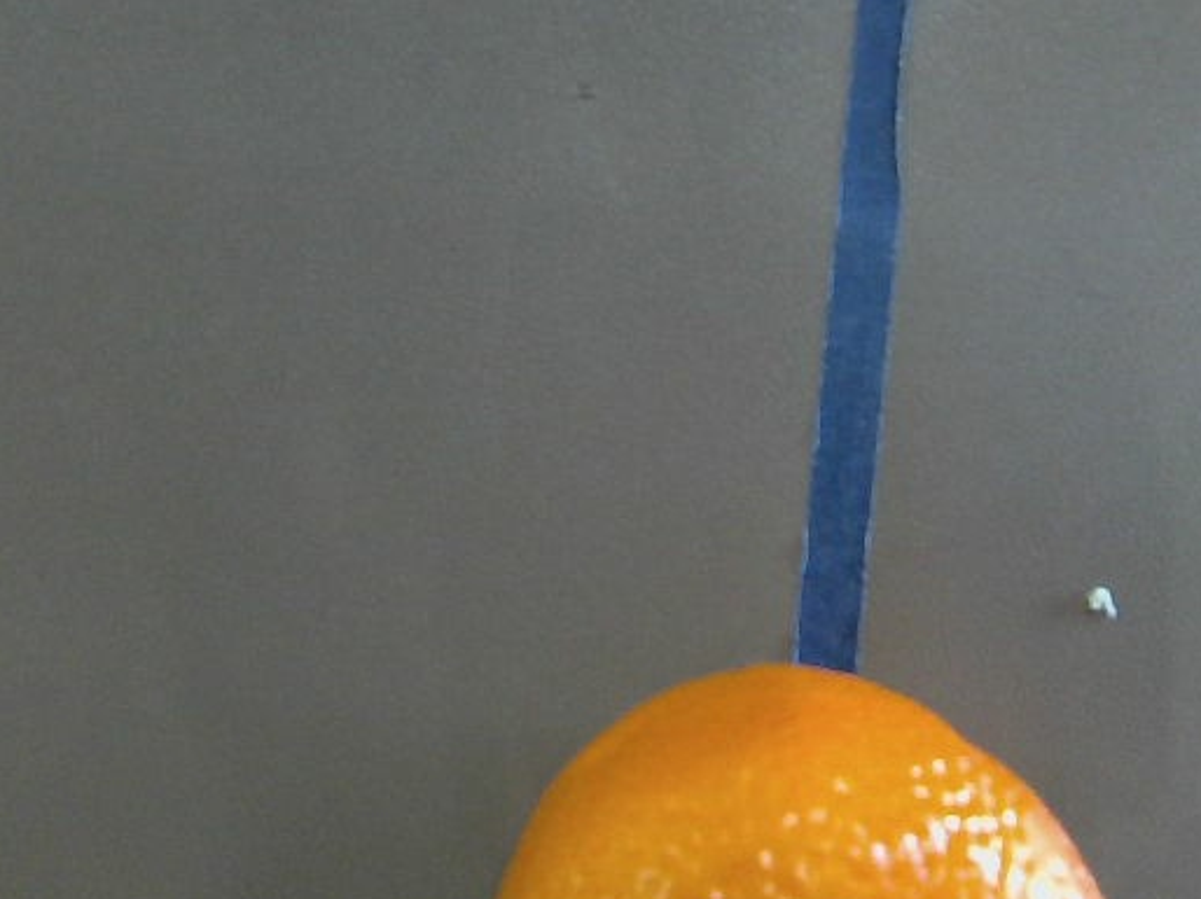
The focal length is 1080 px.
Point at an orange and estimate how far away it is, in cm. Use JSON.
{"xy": [769, 816], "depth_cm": 11.5}
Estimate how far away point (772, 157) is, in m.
0.168
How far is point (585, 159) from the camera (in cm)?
16.7
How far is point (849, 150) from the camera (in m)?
0.169
